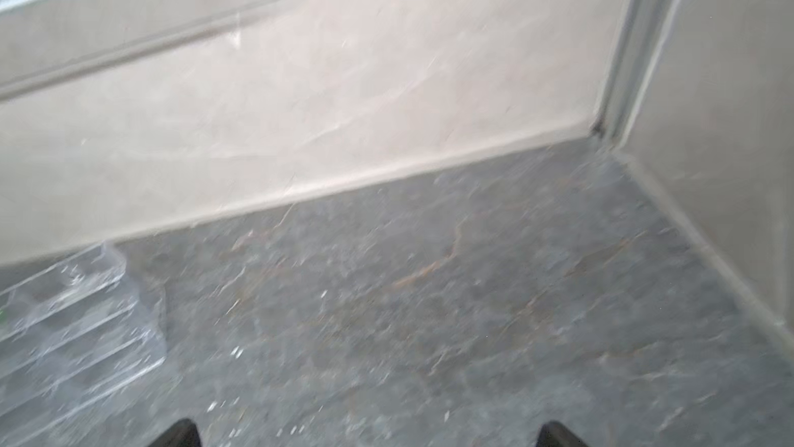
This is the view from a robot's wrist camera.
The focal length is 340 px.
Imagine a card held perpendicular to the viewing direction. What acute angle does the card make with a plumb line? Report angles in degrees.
46
